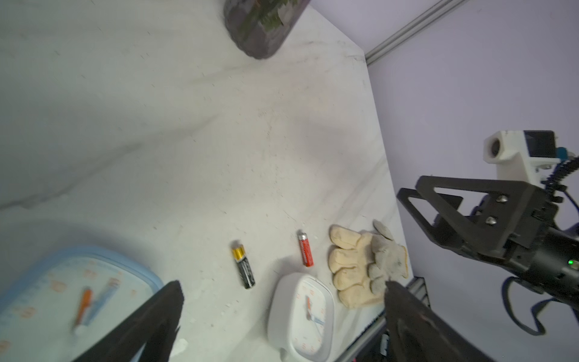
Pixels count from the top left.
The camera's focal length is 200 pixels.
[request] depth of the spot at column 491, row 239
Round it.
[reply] 17 centimeters
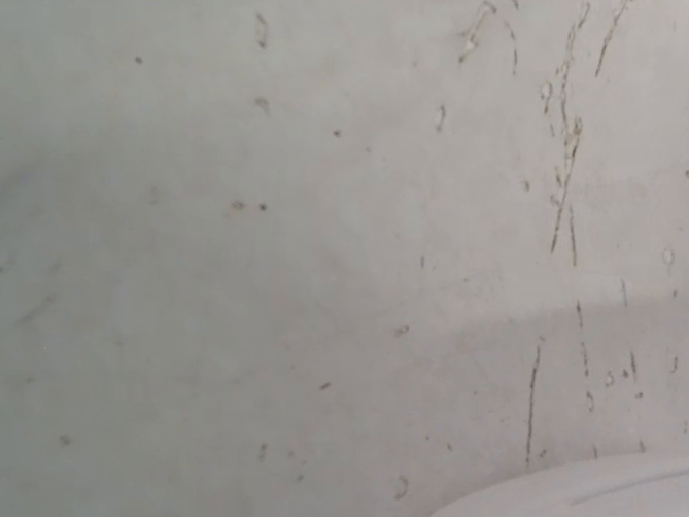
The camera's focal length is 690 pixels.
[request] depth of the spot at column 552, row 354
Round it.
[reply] 12 centimeters
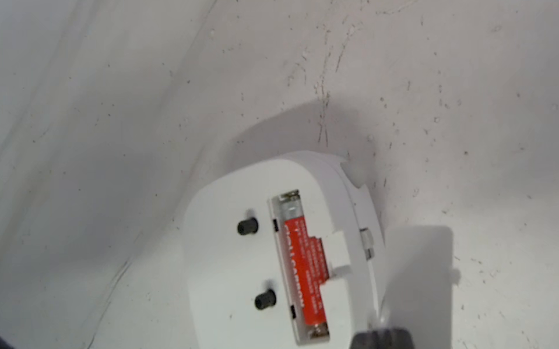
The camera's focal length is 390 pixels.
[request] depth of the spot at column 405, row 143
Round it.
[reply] 18 centimeters
